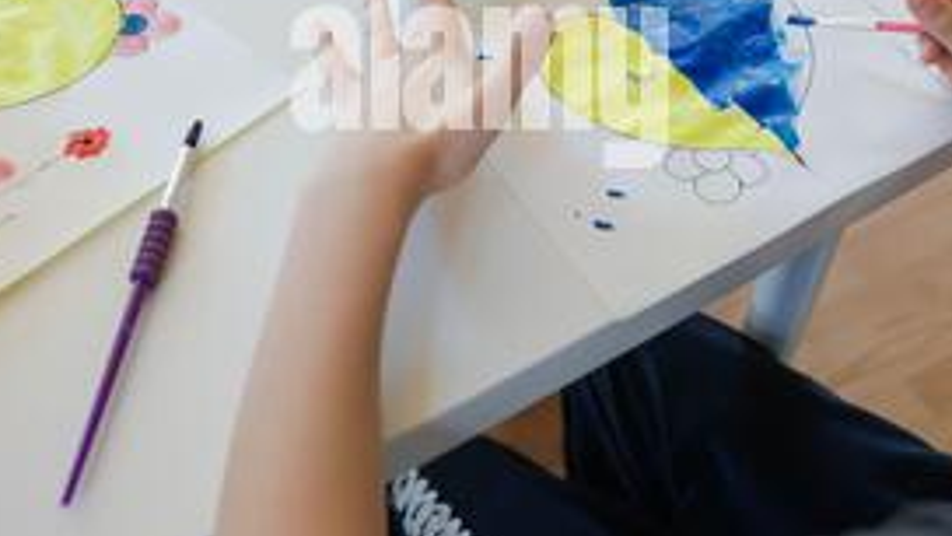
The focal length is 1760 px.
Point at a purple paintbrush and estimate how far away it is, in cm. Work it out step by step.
Pixel: (134, 306)
Edge pixels: (64, 506), (197, 120)
Apparent span = √((197 − 64)² + (506 − 120)²) = 408 px
Real span ≈ 16.6 cm
Distance = focal length × real span / apparent span = 1760 × 16.6 / 408 = 71.6 cm
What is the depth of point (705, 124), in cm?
79.1
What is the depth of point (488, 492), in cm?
85.5
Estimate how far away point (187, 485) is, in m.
0.661
